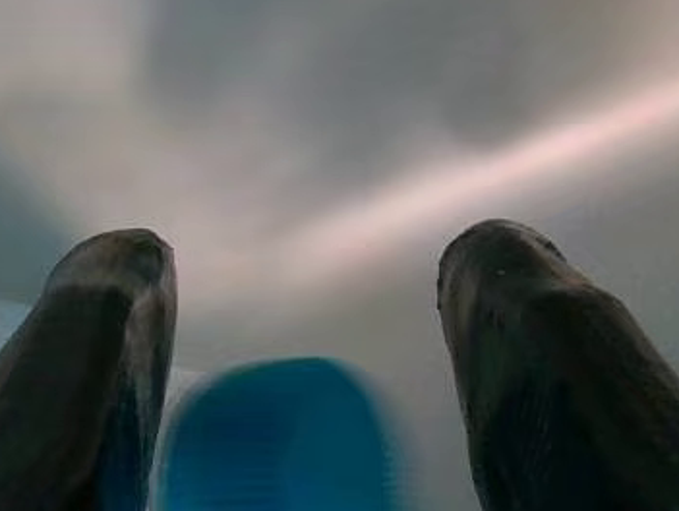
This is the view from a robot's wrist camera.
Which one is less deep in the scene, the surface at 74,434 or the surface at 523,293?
The surface at 74,434, by the look of it.
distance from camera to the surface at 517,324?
Approximately 7.9cm.
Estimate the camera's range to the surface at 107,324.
7.0cm.
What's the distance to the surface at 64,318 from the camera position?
It's about 7.0cm away.
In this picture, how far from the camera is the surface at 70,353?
6.6cm, roughly.
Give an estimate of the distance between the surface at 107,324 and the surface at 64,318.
~0.4cm
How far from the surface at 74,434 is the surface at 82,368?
I get 0.7cm.
